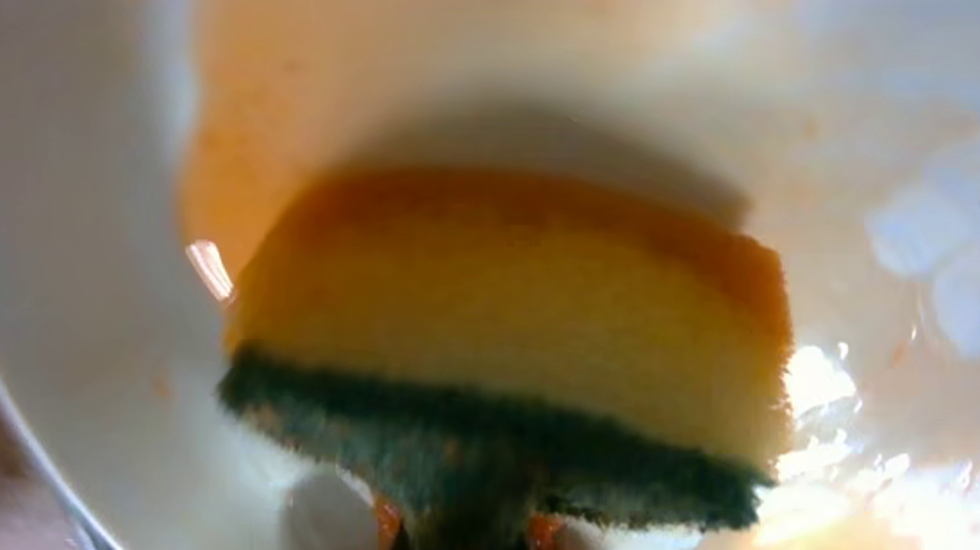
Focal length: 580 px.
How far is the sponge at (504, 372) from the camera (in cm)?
6.7
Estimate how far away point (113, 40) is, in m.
0.07
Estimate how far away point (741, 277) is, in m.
0.07
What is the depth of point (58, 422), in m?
0.10
